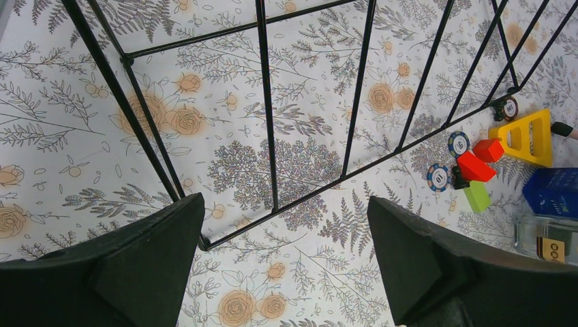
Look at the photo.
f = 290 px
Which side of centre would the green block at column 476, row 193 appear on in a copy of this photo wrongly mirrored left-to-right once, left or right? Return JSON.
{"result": "left"}

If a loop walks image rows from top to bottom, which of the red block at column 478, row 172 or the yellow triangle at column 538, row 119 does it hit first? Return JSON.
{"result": "the yellow triangle"}

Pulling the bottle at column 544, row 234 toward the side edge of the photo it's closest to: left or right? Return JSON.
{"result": "right"}

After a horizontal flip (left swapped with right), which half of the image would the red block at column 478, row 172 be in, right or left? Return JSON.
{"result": "left"}

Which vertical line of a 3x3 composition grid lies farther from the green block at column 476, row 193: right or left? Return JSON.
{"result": "left"}

